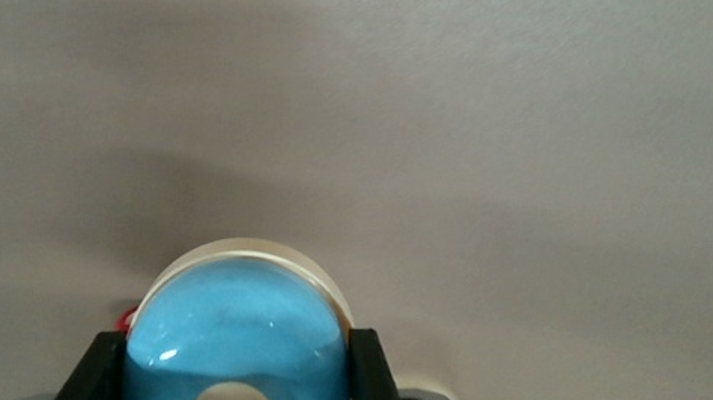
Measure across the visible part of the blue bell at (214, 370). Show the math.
Actual span ~ 5.3 cm
Opposite edges: (125, 370), (346, 370)
Span in the image = 346 - 125 = 221 px
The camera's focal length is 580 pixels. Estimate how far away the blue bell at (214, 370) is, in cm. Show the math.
Depth = focal length * actual span / span in the image = 580 * 5.3 / 221 = 13.9 cm
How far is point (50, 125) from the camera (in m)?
0.283
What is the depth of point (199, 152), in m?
0.281
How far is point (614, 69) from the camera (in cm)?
25.8
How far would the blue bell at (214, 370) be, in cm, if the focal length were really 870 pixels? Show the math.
Depth = focal length * actual span / span in the image = 870 * 5.3 / 221 = 20.9 cm
